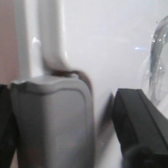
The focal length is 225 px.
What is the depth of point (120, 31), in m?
0.122
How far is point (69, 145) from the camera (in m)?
0.094
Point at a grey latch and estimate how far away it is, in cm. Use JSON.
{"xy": [53, 124], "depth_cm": 8.5}
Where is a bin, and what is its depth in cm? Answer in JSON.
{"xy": [109, 22], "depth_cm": 11.0}
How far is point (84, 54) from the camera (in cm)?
9.8
